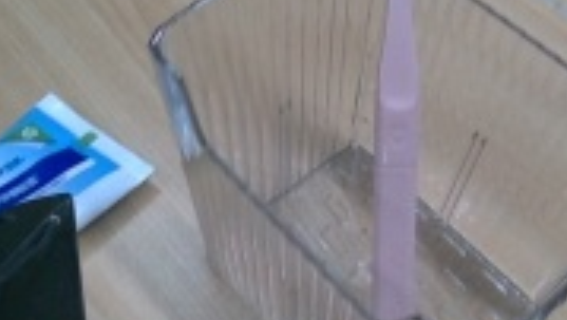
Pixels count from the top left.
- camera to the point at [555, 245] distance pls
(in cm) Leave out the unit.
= 22.7
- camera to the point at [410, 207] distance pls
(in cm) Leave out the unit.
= 20.2
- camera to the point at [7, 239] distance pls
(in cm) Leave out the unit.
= 8.1
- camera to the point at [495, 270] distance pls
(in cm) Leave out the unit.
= 24.9
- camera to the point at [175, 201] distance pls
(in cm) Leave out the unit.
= 26.7
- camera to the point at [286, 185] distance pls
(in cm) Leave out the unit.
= 26.6
